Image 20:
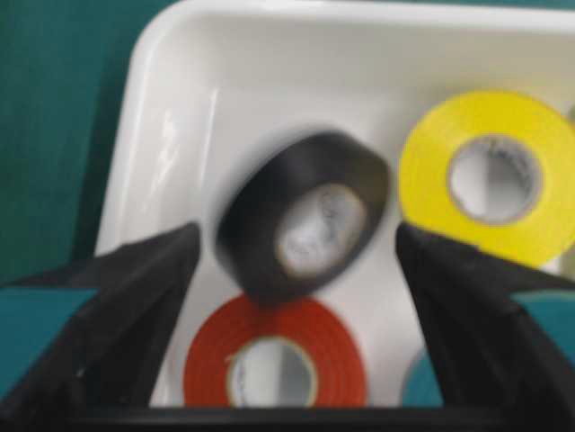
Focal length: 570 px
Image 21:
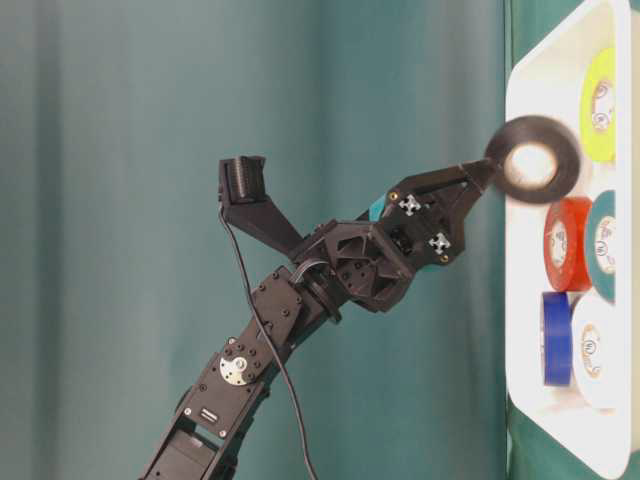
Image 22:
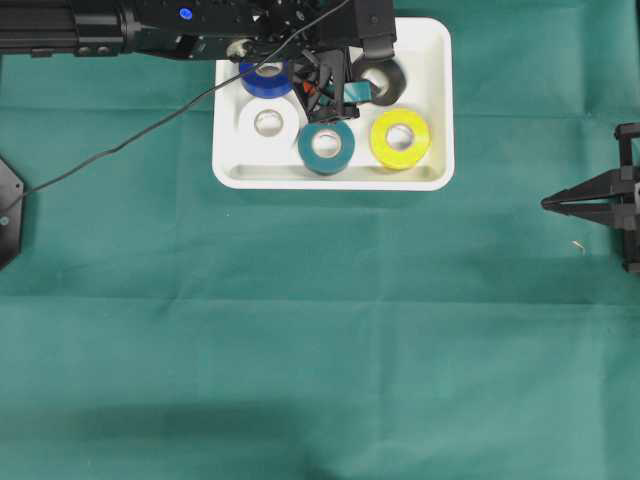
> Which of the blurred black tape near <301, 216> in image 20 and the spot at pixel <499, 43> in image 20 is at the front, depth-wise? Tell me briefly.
I'd say the blurred black tape near <301, 216> in image 20.
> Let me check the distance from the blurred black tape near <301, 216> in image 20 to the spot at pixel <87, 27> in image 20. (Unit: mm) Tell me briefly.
Close to 174 mm.
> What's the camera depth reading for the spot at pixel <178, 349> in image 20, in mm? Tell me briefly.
The spot at pixel <178, 349> in image 20 sits about 247 mm away.
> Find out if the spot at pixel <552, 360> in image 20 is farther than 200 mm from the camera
no
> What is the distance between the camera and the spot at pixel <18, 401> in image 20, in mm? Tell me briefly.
88 mm or so.
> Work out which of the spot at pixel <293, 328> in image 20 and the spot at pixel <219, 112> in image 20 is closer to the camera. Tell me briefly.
The spot at pixel <293, 328> in image 20, by the look of it.
